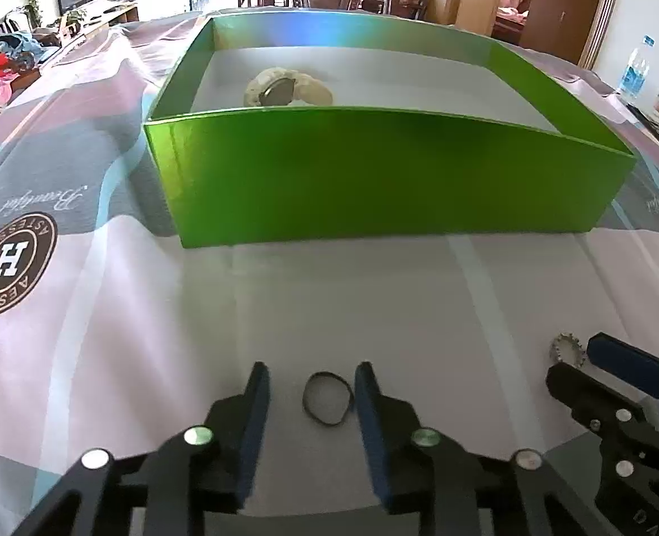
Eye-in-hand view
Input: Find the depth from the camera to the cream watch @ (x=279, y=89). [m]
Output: 0.219 metres
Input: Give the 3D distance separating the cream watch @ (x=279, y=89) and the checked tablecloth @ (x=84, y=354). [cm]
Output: 20.4 centimetres
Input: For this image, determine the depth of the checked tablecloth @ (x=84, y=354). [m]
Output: 0.122 metres
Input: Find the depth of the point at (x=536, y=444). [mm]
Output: 118 millimetres
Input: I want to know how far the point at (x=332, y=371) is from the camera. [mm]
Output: 133 millimetres
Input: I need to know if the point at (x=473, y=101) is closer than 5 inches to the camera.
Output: no
